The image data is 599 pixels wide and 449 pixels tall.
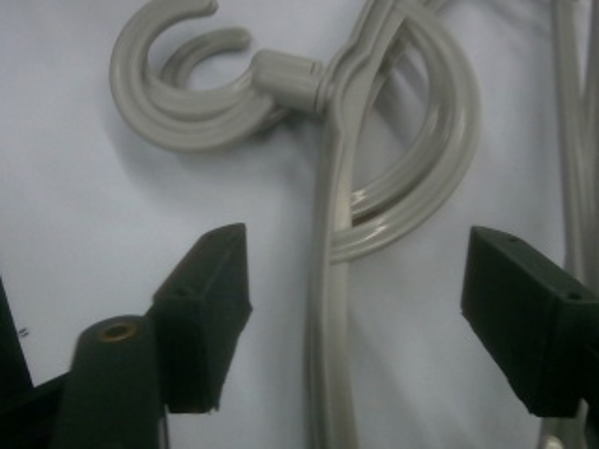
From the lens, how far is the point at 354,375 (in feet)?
0.454

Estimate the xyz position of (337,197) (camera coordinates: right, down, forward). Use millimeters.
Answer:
(13, -9, 139)

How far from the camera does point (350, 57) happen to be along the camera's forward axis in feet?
0.502

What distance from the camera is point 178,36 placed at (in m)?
0.193

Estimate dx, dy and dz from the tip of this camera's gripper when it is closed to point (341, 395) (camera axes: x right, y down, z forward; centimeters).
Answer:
(-0.1, 4.5, 1.5)

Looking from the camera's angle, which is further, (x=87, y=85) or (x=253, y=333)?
(x=87, y=85)

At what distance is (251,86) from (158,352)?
115 mm

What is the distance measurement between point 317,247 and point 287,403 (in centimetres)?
5.2

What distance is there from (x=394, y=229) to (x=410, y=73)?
3.72 inches

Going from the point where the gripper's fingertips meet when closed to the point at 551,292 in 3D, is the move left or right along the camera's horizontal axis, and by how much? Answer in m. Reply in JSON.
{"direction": "right", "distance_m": 0.031}

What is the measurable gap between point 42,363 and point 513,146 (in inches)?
8.09

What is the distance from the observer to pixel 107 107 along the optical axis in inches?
6.87

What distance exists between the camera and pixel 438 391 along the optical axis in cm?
13.8

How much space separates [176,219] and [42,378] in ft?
0.219

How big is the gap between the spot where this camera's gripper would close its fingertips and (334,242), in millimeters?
25

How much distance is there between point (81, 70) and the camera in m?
0.181

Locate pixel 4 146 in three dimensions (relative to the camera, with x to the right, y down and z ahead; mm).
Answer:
(-115, -30, 164)

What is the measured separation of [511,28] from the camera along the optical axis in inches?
8.49

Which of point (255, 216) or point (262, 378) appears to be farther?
point (255, 216)

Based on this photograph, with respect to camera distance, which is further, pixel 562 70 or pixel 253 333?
pixel 562 70

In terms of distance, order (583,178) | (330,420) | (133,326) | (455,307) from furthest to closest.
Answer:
(583,178)
(455,307)
(330,420)
(133,326)

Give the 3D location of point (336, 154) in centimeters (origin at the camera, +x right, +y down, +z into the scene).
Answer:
(1.3, -2.5, 14.2)

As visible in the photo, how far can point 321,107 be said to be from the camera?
6.06 inches

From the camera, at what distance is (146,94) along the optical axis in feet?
0.514

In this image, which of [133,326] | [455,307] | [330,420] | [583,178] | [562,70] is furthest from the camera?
[562,70]

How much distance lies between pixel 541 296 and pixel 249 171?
12.0 centimetres

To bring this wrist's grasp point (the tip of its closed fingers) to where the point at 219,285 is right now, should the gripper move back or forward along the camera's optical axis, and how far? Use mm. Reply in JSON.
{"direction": "back", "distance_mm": 32}
